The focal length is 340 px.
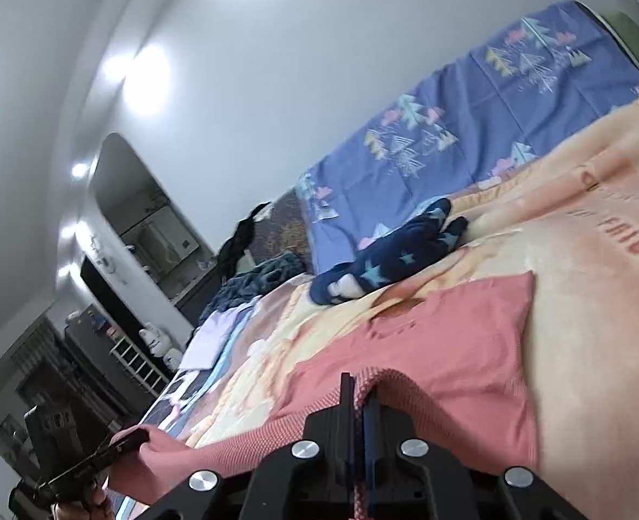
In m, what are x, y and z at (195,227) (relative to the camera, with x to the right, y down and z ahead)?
(-0.866, -0.238, 2.218)

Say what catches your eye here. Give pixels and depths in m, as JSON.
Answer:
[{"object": "shirt", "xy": [447, 346], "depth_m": 0.335}]

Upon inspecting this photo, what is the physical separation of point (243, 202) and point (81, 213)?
232.5 centimetres

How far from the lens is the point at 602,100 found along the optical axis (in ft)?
2.17

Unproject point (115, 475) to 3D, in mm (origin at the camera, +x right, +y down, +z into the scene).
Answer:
(-229, 217, 253)

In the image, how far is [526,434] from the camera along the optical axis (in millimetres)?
184

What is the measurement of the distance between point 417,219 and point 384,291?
0.489 ft

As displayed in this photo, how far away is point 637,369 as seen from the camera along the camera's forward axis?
144mm

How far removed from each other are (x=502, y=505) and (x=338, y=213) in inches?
54.49

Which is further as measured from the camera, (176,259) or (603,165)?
(176,259)

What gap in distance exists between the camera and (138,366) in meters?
3.89

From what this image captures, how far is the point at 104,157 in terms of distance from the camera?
244.0 centimetres

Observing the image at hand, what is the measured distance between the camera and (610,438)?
0.430ft

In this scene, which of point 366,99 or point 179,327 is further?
point 179,327

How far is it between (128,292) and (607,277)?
383.8 cm

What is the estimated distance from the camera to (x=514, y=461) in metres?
0.17

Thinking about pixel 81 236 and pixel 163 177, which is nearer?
pixel 163 177

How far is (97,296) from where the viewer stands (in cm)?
363.8
